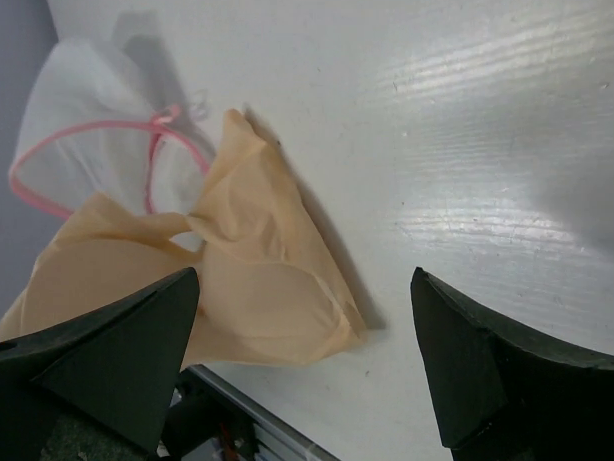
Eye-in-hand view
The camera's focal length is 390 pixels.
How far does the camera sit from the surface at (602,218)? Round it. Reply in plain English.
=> The surface at (602,218) lies at roughly 6 inches from the camera.
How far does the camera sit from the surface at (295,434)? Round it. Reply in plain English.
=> The surface at (295,434) lies at roughly 16 inches from the camera.
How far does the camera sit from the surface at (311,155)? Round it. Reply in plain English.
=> The surface at (311,155) lies at roughly 10 inches from the camera.
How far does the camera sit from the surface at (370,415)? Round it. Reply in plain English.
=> The surface at (370,415) lies at roughly 12 inches from the camera.
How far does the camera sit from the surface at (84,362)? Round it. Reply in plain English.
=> The surface at (84,362) lies at roughly 3 inches from the camera.
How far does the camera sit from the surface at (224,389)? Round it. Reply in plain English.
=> The surface at (224,389) lies at roughly 20 inches from the camera.
